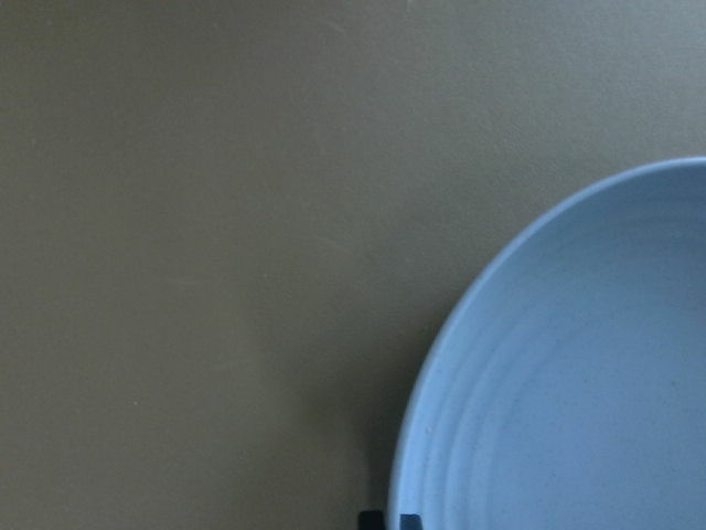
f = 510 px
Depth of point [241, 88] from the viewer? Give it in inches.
6.1
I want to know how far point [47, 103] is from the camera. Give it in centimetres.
14.3
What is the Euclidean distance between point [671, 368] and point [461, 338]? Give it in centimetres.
8.1
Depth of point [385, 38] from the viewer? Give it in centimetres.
16.5
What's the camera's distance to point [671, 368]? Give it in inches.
7.1
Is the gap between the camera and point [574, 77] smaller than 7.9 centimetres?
no
